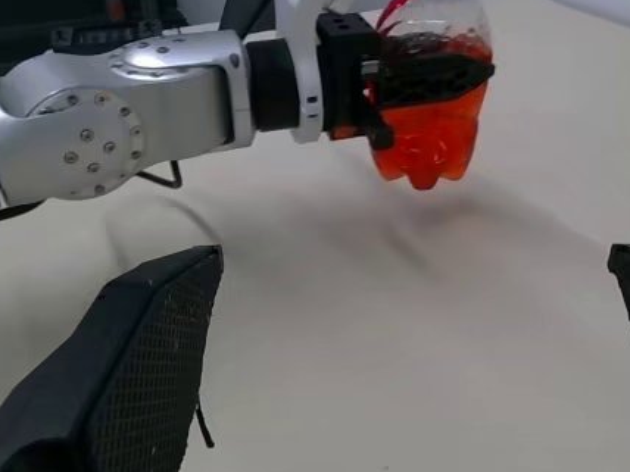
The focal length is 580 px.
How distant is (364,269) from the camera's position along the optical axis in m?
0.356

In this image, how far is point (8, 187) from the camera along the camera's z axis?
260 mm

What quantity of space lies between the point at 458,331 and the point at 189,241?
184mm

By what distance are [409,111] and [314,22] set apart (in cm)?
8.4

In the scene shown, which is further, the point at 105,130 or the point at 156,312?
the point at 105,130

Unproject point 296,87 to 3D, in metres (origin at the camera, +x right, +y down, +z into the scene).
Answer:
(-0.009, -0.077, 0.299)

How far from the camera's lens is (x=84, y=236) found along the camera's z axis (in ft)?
1.308

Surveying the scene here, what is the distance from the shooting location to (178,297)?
8.4 cm

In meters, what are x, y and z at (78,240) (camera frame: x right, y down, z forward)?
(-0.156, 0.003, 0.396)

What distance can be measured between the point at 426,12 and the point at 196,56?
0.419 feet

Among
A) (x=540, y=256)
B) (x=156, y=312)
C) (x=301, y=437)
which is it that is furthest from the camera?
(x=540, y=256)

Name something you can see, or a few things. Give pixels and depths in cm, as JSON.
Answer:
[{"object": "red drink", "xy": [427, 143], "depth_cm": 35.4}]

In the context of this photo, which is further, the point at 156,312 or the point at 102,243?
the point at 102,243

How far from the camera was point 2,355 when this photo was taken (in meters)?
0.318

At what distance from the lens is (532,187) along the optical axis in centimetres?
41.4

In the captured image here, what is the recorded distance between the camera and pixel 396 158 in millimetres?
360

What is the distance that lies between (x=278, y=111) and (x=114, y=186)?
0.091 meters

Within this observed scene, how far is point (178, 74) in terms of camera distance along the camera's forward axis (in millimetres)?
276
